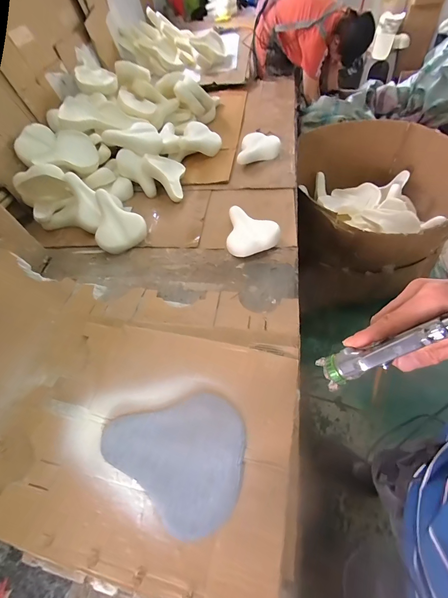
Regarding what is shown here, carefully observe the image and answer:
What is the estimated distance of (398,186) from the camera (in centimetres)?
161.8

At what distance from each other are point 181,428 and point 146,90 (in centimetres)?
186.0

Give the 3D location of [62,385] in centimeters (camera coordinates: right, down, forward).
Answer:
(-42.0, 22.5, 75.2)

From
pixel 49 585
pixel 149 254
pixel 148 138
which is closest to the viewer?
pixel 49 585

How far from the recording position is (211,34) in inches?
82.32

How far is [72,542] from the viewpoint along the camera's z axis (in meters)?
0.56

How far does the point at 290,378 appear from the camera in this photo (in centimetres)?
69.4

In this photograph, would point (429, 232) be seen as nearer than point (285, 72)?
Yes

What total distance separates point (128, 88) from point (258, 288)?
156.2 cm

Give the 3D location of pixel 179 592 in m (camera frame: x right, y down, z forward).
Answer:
(-0.078, 0.511, 0.511)

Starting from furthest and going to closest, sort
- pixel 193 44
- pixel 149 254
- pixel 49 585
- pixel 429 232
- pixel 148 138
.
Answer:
pixel 193 44 > pixel 148 138 > pixel 429 232 > pixel 149 254 > pixel 49 585

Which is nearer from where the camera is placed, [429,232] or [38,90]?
[429,232]

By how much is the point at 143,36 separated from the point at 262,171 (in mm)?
1737

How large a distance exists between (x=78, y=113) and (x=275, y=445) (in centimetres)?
159.5

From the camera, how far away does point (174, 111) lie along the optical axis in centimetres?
168.5

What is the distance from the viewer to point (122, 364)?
0.76 meters

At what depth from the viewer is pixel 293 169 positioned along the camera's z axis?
1.32 metres

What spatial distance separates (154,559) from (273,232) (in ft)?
2.98

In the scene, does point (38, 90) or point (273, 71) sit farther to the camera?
point (273, 71)

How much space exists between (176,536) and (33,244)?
1.04 metres

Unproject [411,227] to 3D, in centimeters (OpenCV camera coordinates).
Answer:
(87.0, -33.1, 132.1)

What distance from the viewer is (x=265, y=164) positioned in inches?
54.95

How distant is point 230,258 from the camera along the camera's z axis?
3.338 ft
